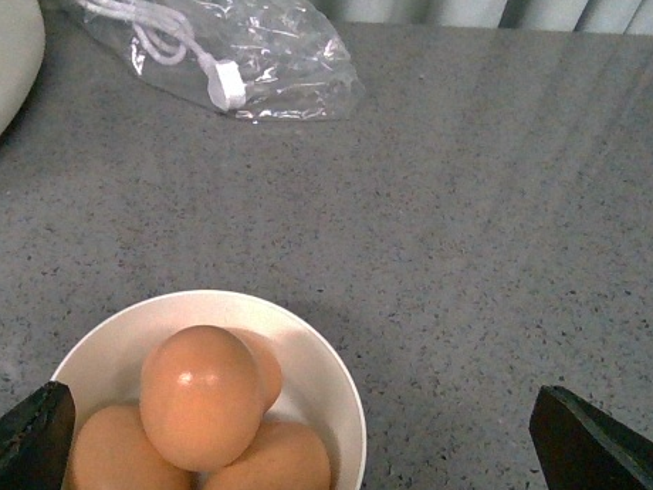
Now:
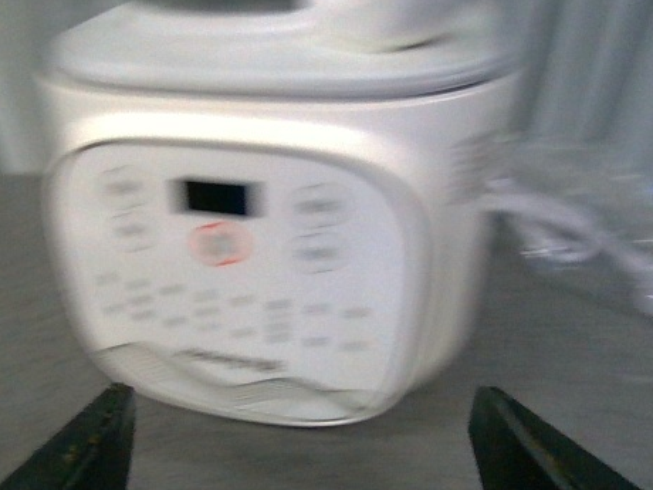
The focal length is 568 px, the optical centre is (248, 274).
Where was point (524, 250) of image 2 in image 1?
[131, 54]
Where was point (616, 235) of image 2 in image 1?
[202, 36]
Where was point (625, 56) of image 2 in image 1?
out of view
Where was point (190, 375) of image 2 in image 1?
out of view
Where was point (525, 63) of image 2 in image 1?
out of view
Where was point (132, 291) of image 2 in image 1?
out of view
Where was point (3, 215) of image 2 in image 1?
out of view
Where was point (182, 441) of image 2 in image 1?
out of view
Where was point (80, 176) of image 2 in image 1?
out of view
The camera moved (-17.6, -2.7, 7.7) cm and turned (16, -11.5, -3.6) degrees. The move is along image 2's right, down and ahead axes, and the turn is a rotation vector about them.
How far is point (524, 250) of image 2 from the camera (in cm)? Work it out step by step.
Match in image 1: (131, 54)
Lens distortion: small
Without the rotation = (131, 54) rotated by (-16, 11.5, 3.6) degrees = (259, 222)
Shift in x = 259 - 524 = -265 px
Pixels from centre = 259 - 248 = 11 px
Depth = (focal length × move right - pixels from centre × move ahead) / shift = (568 × (-17.6) - 11 × 7.7) / (-265) = (-9996.8 - 84.7) / (-265) = -10081.5 / (-265) = 38.0 cm
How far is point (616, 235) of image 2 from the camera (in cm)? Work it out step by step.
Match in image 1: (202, 36)
Lens distortion: small
Without the rotation = (202, 36) rotated by (-16, 11.5, 3.6) degrees = (326, 208)
Shift in x = 326 - 616 = -290 px
Pixels from centre = 326 - 248 = 78 px
Depth = (focal length × move right - pixels from centre × move ahead) / shift = (568 × (-17.6) - 78 × 7.7) / (-290) = (-9996.8 - 600.6) / (-290) = -10597.4 / (-290) = 36.5 cm
